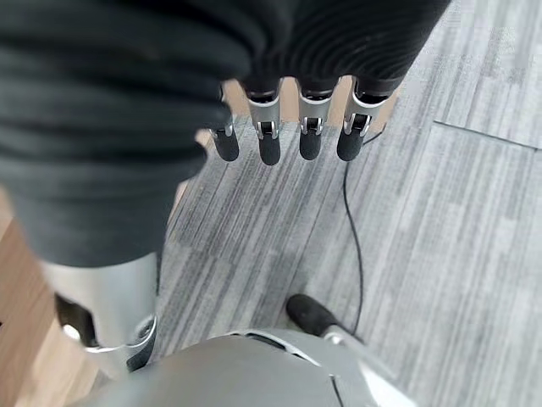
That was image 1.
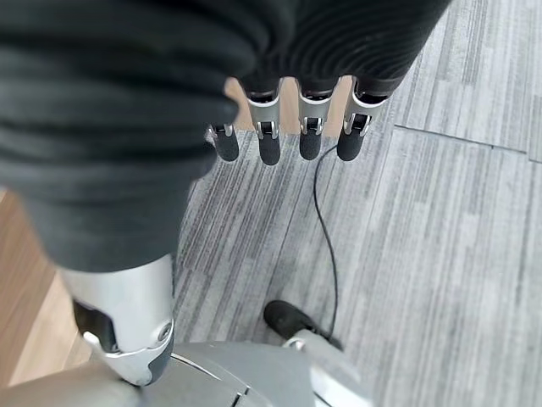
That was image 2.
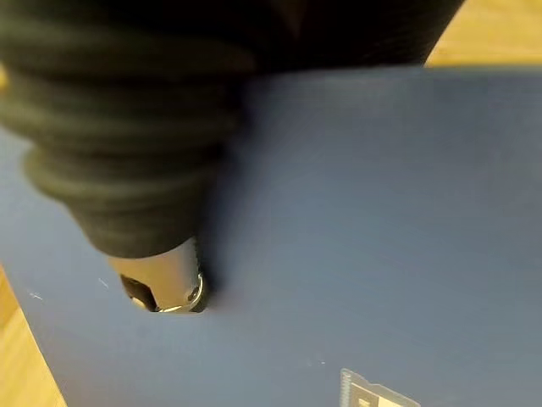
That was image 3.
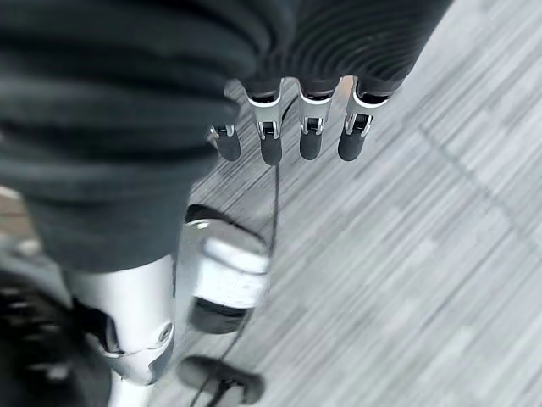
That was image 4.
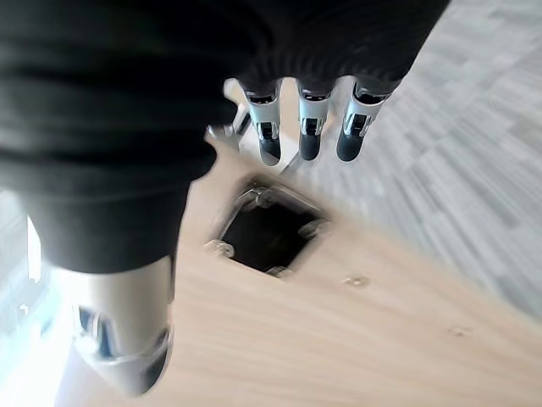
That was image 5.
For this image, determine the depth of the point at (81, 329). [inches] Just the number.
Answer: 3
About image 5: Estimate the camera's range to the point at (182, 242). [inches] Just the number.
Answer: 5
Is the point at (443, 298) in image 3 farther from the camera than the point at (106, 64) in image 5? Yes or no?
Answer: yes
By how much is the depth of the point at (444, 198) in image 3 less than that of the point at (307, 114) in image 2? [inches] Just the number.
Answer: 4
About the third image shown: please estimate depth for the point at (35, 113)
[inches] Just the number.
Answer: 2
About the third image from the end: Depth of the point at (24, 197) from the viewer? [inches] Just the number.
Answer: 5
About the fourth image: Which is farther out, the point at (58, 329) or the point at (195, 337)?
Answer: point at (195, 337)
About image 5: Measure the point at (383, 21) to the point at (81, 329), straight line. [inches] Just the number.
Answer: 4
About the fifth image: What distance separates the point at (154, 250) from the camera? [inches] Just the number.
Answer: 3
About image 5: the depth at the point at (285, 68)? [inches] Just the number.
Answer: 3
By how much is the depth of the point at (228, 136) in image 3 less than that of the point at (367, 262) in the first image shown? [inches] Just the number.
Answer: 20
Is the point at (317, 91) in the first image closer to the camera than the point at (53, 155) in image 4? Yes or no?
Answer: no
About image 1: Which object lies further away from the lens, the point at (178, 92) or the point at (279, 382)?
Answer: point at (279, 382)
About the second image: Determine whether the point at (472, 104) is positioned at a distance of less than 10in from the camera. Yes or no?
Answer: no
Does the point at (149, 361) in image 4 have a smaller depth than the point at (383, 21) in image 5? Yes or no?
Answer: no
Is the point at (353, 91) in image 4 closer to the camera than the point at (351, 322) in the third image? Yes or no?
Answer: no
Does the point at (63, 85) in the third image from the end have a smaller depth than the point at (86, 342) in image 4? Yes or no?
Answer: yes
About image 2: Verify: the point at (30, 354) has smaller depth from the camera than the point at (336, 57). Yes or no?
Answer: no
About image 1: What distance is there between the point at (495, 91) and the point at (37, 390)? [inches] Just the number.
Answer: 48
